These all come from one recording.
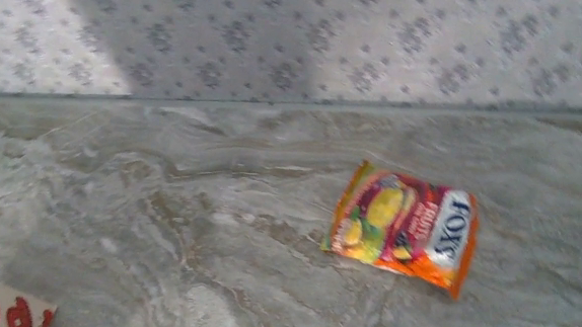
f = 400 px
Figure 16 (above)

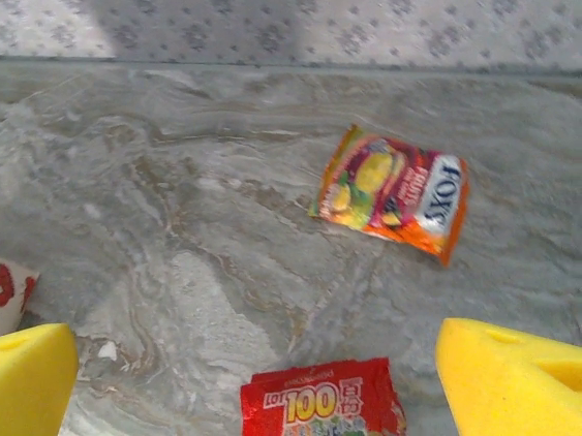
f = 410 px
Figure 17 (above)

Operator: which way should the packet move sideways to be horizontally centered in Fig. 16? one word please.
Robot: Left.
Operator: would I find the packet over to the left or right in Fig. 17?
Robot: Right.
